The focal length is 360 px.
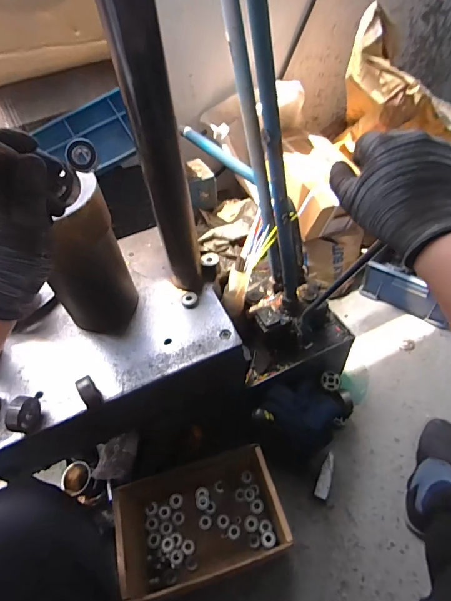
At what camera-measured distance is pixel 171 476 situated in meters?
0.84

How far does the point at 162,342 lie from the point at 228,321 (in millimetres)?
125

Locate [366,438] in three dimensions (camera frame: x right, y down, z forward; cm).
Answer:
(36.0, 35.0, 90.9)

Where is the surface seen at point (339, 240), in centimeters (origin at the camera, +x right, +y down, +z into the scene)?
(34.3, -18.1, 107.6)

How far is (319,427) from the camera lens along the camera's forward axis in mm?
724

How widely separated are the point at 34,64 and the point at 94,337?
0.51m

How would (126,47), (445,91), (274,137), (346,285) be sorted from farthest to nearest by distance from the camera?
(445,91) > (346,285) > (274,137) > (126,47)

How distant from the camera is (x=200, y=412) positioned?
2.792ft

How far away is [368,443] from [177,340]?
0.59m

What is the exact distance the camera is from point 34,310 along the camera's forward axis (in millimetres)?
668

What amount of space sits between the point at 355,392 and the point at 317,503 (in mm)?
310

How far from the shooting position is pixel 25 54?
64.0 cm

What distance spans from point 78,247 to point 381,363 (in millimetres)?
860

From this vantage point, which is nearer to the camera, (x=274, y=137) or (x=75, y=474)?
(x=274, y=137)

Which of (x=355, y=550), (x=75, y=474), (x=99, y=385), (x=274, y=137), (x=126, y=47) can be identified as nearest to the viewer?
(x=126, y=47)

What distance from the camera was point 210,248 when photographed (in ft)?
2.82

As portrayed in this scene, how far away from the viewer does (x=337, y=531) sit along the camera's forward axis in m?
0.78

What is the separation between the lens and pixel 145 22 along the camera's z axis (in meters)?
0.39

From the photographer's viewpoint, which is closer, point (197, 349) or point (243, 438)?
point (197, 349)

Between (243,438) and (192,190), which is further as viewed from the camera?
(192,190)

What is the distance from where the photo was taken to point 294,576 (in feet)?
2.46

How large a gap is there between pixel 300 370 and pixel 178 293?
308 millimetres

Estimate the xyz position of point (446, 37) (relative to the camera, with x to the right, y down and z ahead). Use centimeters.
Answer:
(76.4, -91.1, 123.7)
